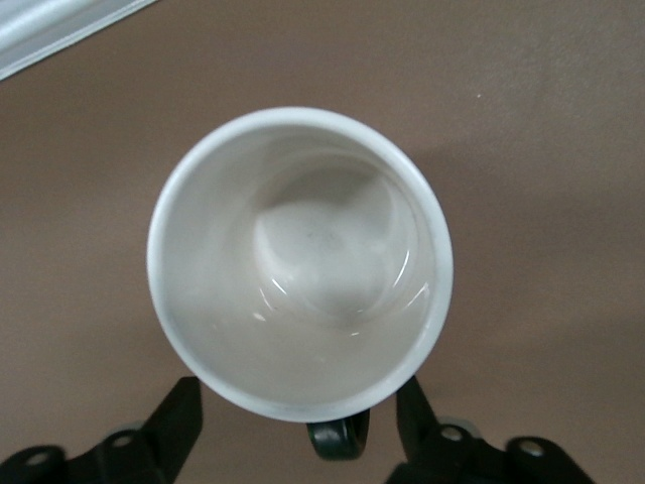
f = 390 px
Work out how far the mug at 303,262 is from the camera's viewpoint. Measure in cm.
about 20.1 cm
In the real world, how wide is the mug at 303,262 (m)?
about 0.095 m
